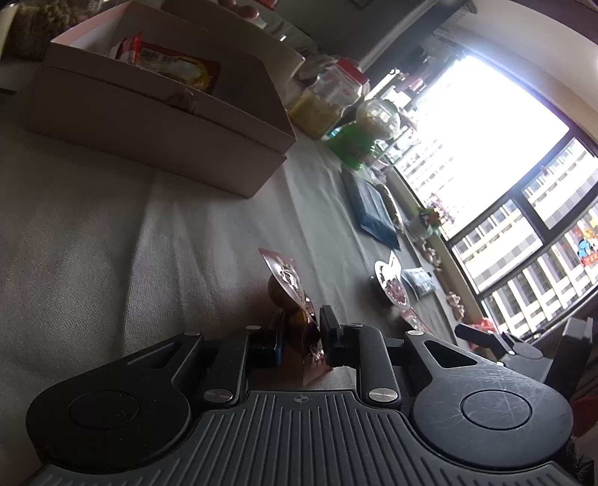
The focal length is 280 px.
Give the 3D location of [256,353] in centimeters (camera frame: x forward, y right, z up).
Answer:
(9.2, -1.5, -3.8)

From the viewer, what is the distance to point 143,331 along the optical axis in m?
0.112

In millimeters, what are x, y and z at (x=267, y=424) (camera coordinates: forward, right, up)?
(52, -7, -39)

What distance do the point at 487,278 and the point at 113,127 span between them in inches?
115.85

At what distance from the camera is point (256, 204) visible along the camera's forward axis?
0.239m

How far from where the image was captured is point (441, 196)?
2758 millimetres

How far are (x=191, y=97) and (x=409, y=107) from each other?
3.576m

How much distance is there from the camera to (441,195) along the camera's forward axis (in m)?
2.758

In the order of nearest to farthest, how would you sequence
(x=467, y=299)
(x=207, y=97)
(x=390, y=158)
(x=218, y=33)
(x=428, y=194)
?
(x=207, y=97)
(x=218, y=33)
(x=467, y=299)
(x=428, y=194)
(x=390, y=158)

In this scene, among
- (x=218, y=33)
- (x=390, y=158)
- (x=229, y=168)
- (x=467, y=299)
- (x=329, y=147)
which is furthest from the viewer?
(x=390, y=158)

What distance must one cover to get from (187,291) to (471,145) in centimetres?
322.0

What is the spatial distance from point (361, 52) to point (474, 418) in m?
2.251

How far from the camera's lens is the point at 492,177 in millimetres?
2314

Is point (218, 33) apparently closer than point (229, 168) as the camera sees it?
No

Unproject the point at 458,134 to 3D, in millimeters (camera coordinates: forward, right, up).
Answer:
(2582, 1771, 1239)

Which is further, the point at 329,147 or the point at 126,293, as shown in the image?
the point at 329,147

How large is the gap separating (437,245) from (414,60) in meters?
1.980

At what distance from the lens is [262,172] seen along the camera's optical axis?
8.58 inches

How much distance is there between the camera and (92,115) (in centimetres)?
12.8

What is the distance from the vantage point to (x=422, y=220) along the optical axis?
254.9 cm

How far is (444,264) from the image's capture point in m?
2.456

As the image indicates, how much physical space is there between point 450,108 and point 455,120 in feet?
0.580

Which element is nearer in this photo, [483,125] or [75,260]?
[75,260]
